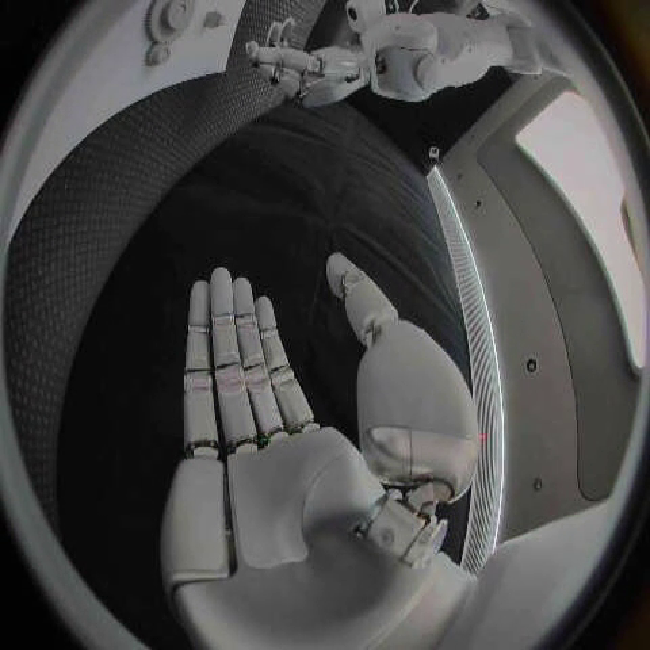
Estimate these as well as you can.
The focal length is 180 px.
[request] Is the gap between the camera and the surface at (332, 168) smaller than 5 ft?
[reply] Yep.
[request] Is the gap between the camera and the surface at (427, 270) smaller than 11 ft?
[reply] Yep.
[request] Is the gap between the camera and the surface at (362, 164) smaller than 2 ft?
[reply] Nope.
[request] Is the gap between the camera and the surface at (446, 148) smaller than 3 ft?
[reply] Nope.
[request] Is the gap between the camera and the surface at (340, 385) smaller than 4.9 ft?
[reply] Yep.
[request] Is the gap between the camera and the surface at (466, 178) smaller than 3.6 ft?
[reply] Nope.
[request] Tell me the distance between the surface at (327, 348) and the surface at (362, 164). (Unit: feet) Number only.
[reply] 4.5
[request] Camera distance of the surface at (327, 348)? (Unit: feet) Number only.
[reply] 2.3
